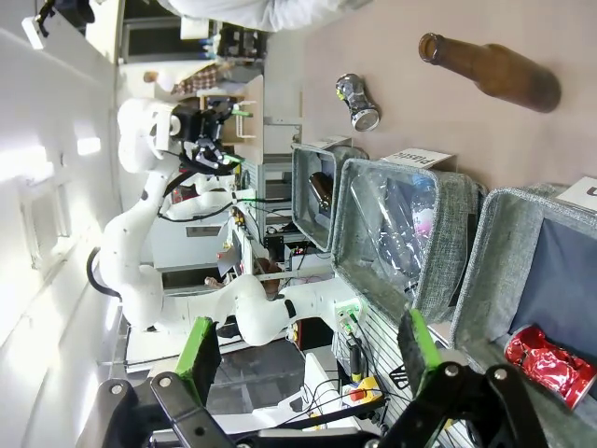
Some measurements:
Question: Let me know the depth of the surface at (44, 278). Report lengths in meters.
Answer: roughly 2.202 meters

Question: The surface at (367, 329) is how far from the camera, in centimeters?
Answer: roughly 101.8 centimeters

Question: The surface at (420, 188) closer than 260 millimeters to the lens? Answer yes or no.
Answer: no

